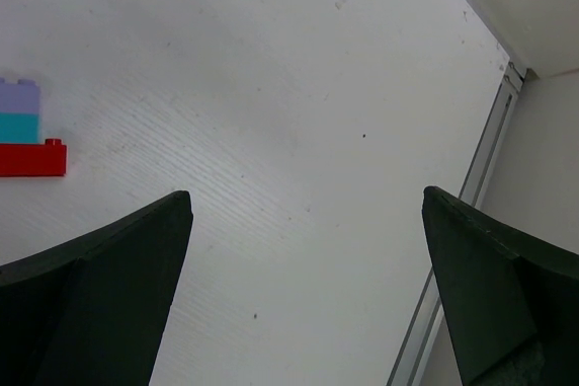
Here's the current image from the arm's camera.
The teal block within 9 centimetres of the fingers' ends? Format: JSON Answer: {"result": false}
For the purple brick, what's the left/right correction for the gripper, in centimetres? Format: JSON Use signs: + is right. Answer: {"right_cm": -18.6}
